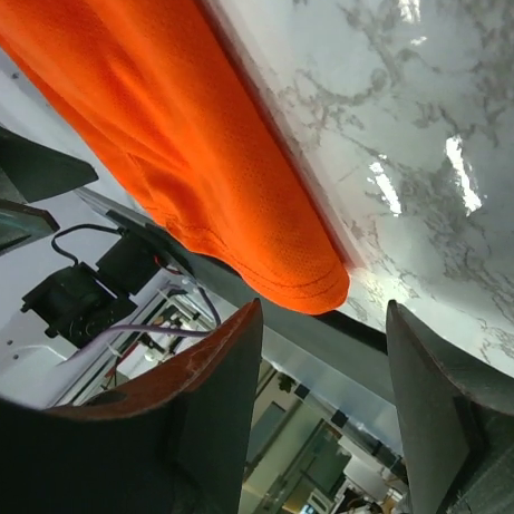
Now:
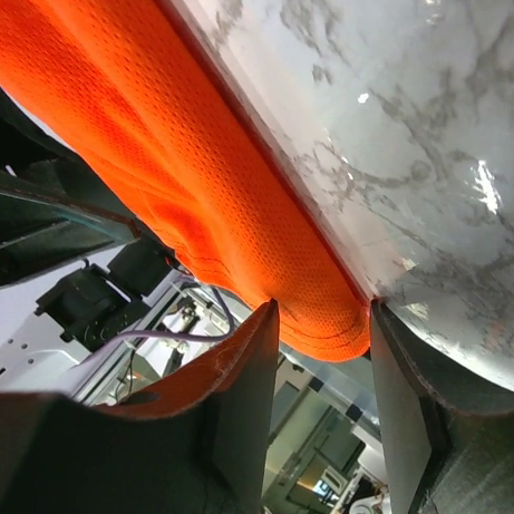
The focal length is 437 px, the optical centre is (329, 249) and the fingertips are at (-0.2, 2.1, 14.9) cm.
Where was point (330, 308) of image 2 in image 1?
[310, 252]
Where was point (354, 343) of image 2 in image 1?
[331, 291]
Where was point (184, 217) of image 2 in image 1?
[177, 186]
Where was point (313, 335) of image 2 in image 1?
[293, 284]
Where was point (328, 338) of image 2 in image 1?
[307, 285]
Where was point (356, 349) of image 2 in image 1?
[333, 298]
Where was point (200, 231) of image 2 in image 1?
[191, 199]
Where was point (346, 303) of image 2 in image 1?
[324, 250]
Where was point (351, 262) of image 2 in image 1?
[329, 207]
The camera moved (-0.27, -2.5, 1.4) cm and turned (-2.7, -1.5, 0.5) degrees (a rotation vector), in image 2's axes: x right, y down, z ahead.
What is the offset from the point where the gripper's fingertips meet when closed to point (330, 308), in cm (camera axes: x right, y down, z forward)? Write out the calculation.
Same point in image 1: (310, 252)
Lens distortion: small
With the camera's turn undone = (310, 252) rotated by (2.7, 1.5, -0.5) degrees = (321, 232)
Parallax in y = 232 − 308 = -76 px
Pixels from centre = 232 − 249 = -17 px
Depth = (focal length × move down − pixels from centre × move ahead) ÷ parallax = (437 × (-2.5) − (-17) × 1.4) ÷ (-76) = (-1092.5 − (-23.8)) ÷ (-76) = -1068.7 ÷ (-76) = 14.1 cm
Right of the camera = (x − centre x) × depth ÷ focal length = (330 − 329) × 14.1 ÷ 437 = 0.0 cm
Down from the camera = (y − centre y) × depth ÷ focal length = (308 − 249) × 14.1 ÷ 437 = 1.9 cm
Offset = (right, down, depth) − fingertips = (0.0, 1.9, 14.1) − (-0.2, 2.1, 14.9) = (0.2, -0.2, -0.8) cm
Would the fingertips close on that exact spot? yes
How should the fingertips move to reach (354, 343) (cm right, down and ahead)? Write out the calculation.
Same point in image 1: (331, 291)
Lens distortion: small
With the camera's turn undone = (331, 291) rotated by (2.7, 1.5, -0.5) degrees = (343, 270)
Parallax in y = 270 − 343 = -73 px
Pixels from centre = 270 − 249 = 21 px
Depth = (focal length × move down − pixels from centre × move ahead) ÷ parallax = (437 × (-2.5) − 21 × 1.4) ÷ (-73) = (-1092.5 − 29.4) ÷ (-73) = -1121.9 ÷ (-73) = 15.4 cm
Right of the camera = (x − centre x) × depth ÷ focal length = (354 − 329) × 15.4 ÷ 437 = 0.9 cm
Down from the camera = (y − centre y) × depth ÷ focal length = (343 − 249) × 15.4 ÷ 437 = 3.3 cm
Offset = (right, down, depth) − fingertips = (0.9, 3.3, 15.4) − (-0.2, 2.1, 14.9) = (1.1, 1.2, 0.5) cm
Would the fingertips close on that exact spot? maybe
